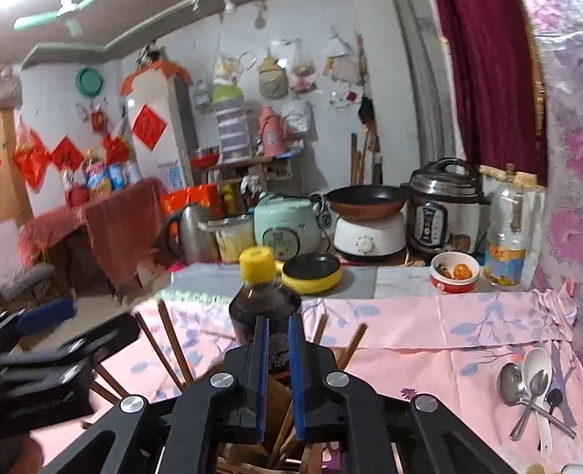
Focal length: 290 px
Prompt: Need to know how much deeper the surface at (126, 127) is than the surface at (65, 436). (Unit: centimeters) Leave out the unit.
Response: 225

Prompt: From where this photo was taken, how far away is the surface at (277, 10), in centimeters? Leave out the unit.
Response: 190

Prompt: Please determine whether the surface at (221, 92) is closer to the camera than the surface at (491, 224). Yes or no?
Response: No

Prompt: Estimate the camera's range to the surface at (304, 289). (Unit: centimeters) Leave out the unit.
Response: 65

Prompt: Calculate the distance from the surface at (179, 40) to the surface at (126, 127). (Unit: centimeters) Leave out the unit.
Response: 107

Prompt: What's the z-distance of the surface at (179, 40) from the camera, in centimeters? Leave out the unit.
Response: 215

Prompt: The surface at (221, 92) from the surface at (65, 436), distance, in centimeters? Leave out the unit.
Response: 224

